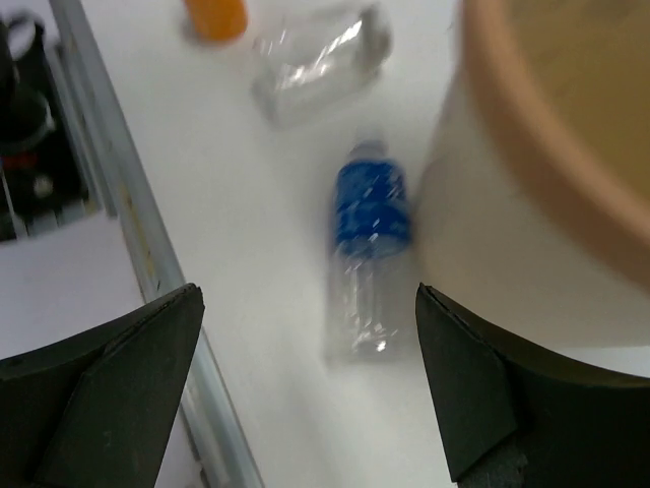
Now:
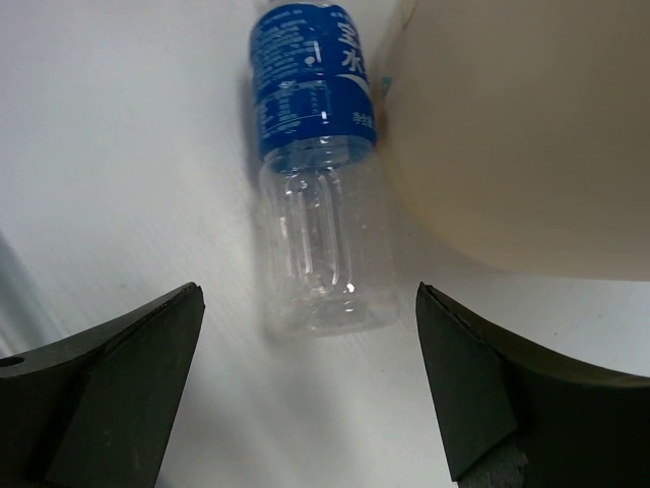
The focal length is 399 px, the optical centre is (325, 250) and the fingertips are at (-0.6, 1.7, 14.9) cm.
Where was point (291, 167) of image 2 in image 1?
[352, 252]
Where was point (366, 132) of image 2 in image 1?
[400, 234]
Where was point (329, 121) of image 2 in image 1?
[377, 227]
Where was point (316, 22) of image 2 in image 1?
[372, 172]
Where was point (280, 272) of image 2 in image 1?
[338, 317]
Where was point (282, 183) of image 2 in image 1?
[345, 261]
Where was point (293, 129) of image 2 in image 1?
[354, 230]
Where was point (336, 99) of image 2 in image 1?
[382, 214]
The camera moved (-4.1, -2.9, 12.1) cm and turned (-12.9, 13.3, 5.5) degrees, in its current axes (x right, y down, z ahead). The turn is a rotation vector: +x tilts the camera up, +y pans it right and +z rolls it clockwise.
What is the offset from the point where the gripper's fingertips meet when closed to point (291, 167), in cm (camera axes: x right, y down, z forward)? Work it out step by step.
Match in image 1: (352, 252)
Lens distortion: small
Without the rotation = (352, 252) rotated by (12.9, -13.3, -5.5) degrees = (254, 162)
Parallax in x = 254 - 291 = -37 px
Pixels from centre = 254 - 325 = -71 px
Depth = (focal length × move right - pixels from centre × move ahead) / parallax = (399 × (-4.1) - (-71) × 12.1) / (-37) = (-1635.9 - (-859.1)) / (-37) = -776.8 / (-37) = 21.0 cm
Right of the camera = (x - centre x) × depth / focal length = (291 - 325) × 21.0 / 399 = -1.8 cm
Down from the camera = (y - centre y) × depth / focal length = (167 - 250) × 21.0 / 399 = -4.4 cm
From the fingertips = (right, down, depth) - fingertips = (-1.8, -4.4, 21.0) - (-0.6, 1.7, 14.9) = (-1.2, -6.1, 6.1) cm
Is that point where the fingertips would close? no
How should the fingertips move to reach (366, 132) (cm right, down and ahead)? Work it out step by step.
Match in image 1: (400, 234)
Lens distortion: small
Without the rotation = (400, 234) rotated by (12.9, -13.3, -5.5) degrees = (301, 139)
Parallax in x = 301 - 366 = -65 px
Pixels from centre = 301 - 325 = -24 px
Depth = (focal length × move right - pixels from centre × move ahead) / parallax = (399 × (-4.1) - (-24) × 12.1) / (-65) = (-1635.9 - (-290.4)) / (-65) = -1345.5 / (-65) = 20.7 cm
Right of the camera = (x - centre x) × depth / focal length = (366 - 325) × 20.7 / 399 = 2.1 cm
Down from the camera = (y - centre y) × depth / focal length = (132 - 250) × 20.7 / 399 = -6.1 cm
From the fingertips = (right, down, depth) - fingertips = (2.1, -6.1, 20.7) - (-0.6, 1.7, 14.9) = (2.7, -7.8, 5.8) cm
Is that point where the fingertips would close? no
